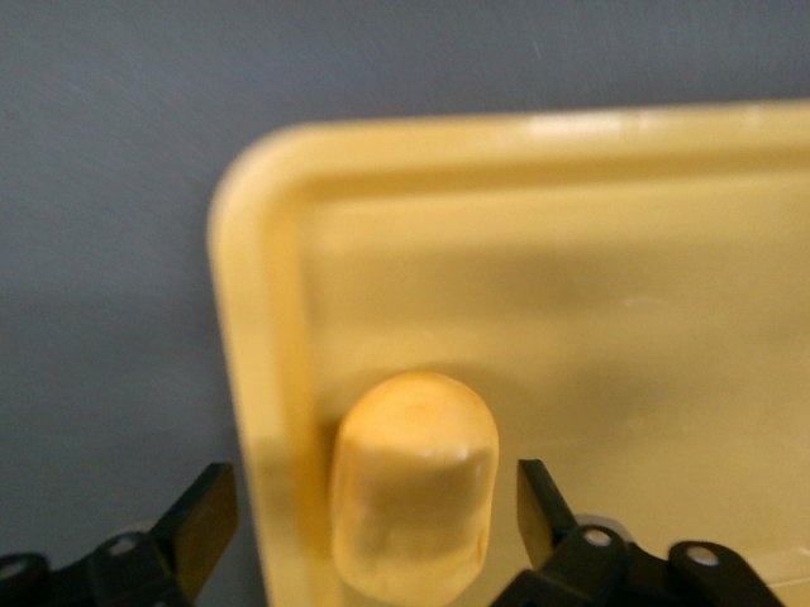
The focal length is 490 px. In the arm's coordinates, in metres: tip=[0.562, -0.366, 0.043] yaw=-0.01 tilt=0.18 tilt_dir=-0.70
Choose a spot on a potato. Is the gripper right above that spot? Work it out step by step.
Potato: pixel (414, 493)
Spot straight below the gripper: (376, 485)
Offset right in the image ≈ 0.013 m
Offset up in the image ≈ -0.003 m
Image right, in the arm's axes = (cos(yaw), sin(yaw)) = (cos(-0.01), sin(-0.01)) = (1.000, -0.010)
Image up, in the arm's axes = (-sin(yaw), cos(yaw)) = (0.010, 1.000)
Move = offset right × image right + offset up × image up = 0.013 × (1.000, -0.010) + (-0.003) × (0.010, 1.000) = (0.013, -0.003) m
New position = tip + move = (0.562, -0.366) + (0.013, -0.003) = (0.575, -0.369) m
Distance to move = √(0.013² + (-0.003)²) = 0.013 m
Lined up (within 0.02 m)? 0.013 < 0.02, so yes
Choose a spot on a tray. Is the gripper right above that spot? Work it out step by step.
Tray: pixel (570, 291)
Spot straight below the gripper: (376, 485)
Offset right in the image ≈ 0.086 m
Offset up in the image ≈ 0.059 m
Image right, in the arm's axes = (cos(yaw), sin(yaw)) = (cos(-0.01), sin(-0.01)) = (1.000, -0.010)
Image up, in the arm's axes = (-sin(yaw), cos(yaw)) = (0.010, 1.000)
Move = offset right × image right + offset up × image up = 0.086 × (1.000, -0.010) + 0.059 × (0.010, 1.000) = (0.087, 0.058) m
New position = tip + move = (0.562, -0.366) + (0.087, 0.058) = (0.649, -0.308) m
Distance to move = √(0.087² + 0.058²) = 0.105 m
Lined up (within 0.02 m)? 0.105 ≥ 0.02, so no
